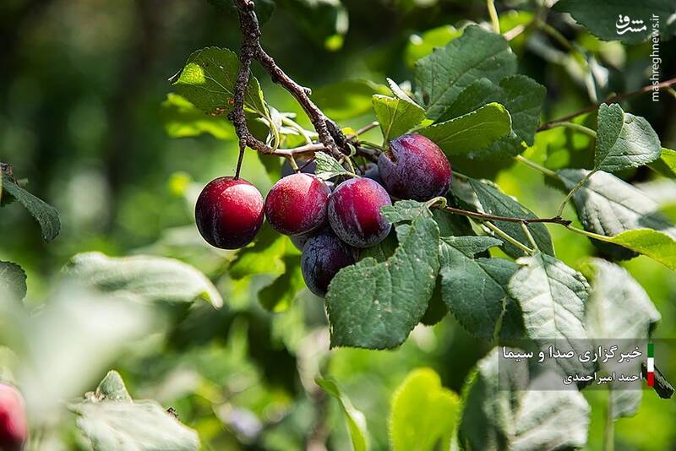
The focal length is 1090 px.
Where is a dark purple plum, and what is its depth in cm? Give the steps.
Pixel: (415, 168)
Opposite edges: (380, 154), (449, 184)
Span in pixels = √((449 - 380)² + (184 - 154)²) = 75 px
Physical span ≈ 3.4 cm
Distance = focal length × physical span / span in pixels = 1090 × 3.4 / 75 = 49.4 cm
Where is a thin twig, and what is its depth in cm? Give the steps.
Pixel: (506, 218)
Opposite edges: (444, 209), (570, 223)
Span in pixels = √((570 - 444)² + (223 - 209)²) = 127 px
Physical span ≈ 5.6 cm
Distance = focal length × physical span / span in pixels = 1090 × 5.6 / 127 = 48.1 cm
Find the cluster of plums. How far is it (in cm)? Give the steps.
Pixel: (324, 208)
Opposite edges: (203, 236), (449, 177)
Span in pixels = √((449 - 203)² + (236 - 177)²) = 253 px
Physical span ≈ 11.2 cm
Distance = focal length × physical span / span in pixels = 1090 × 11.2 / 253 = 48.3 cm
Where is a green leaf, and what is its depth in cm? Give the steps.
Pixel: (618, 319)
Opposite edges: (612, 263), (630, 415)
Span in pixels = √((630 - 612)² + (415 - 263)²) = 153 px
Physical span ≈ 7.0 cm
Distance = focal length × physical span / span in pixels = 1090 × 7.0 / 153 = 49.9 cm
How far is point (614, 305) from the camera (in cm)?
49.6
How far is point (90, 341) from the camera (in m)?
0.351
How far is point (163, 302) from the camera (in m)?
0.493
